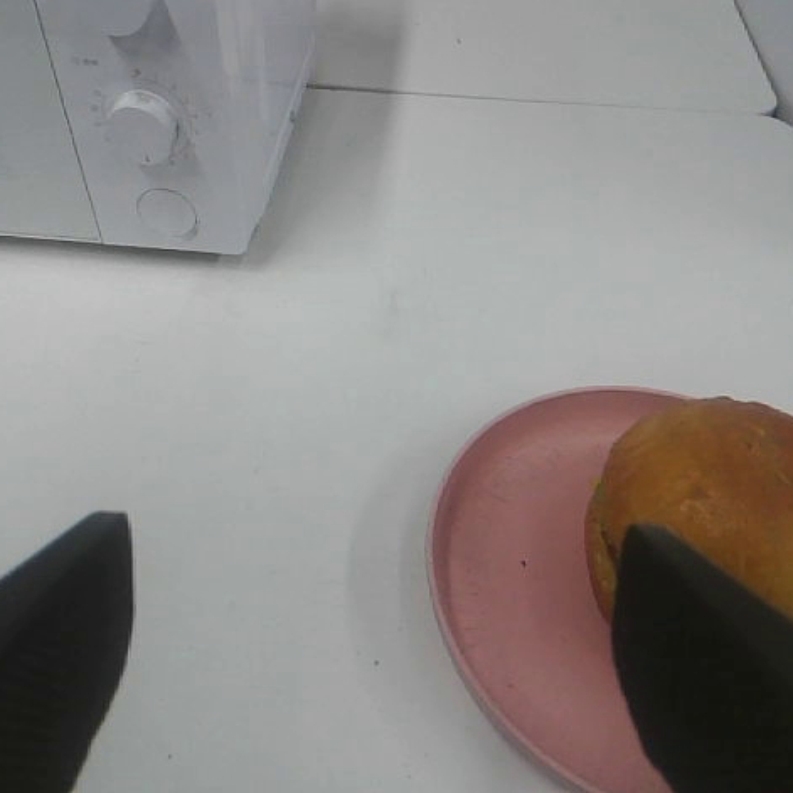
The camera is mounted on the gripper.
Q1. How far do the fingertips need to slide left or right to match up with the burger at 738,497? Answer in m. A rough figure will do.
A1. 0.13 meters to the right

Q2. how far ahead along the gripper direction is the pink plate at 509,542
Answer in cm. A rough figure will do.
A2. 24 centimeters

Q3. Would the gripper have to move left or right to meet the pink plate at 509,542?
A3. Right

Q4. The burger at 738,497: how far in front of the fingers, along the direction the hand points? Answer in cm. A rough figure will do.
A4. 16 centimeters

